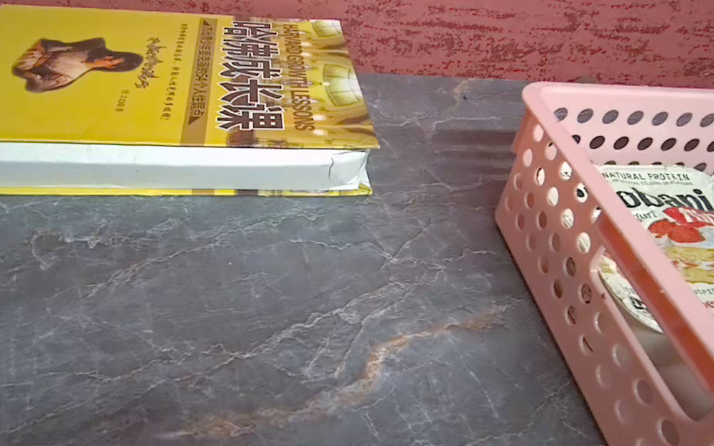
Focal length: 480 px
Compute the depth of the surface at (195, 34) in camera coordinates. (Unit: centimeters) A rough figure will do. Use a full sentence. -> The surface at (195, 34) appears at a camera distance of 36 cm.
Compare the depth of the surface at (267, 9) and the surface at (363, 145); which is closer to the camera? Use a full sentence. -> Comparing how far the surface at (267, 9) and the surface at (363, 145) are from the camera, the nearer is the surface at (363, 145).
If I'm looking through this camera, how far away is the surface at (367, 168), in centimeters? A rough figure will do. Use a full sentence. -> Seen from the camera, the surface at (367, 168) lies at a depth of 34 cm.
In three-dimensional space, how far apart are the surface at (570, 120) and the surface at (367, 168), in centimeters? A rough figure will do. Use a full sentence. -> In the real scene, the surface at (570, 120) and the surface at (367, 168) are separated by 12 cm, point to point.
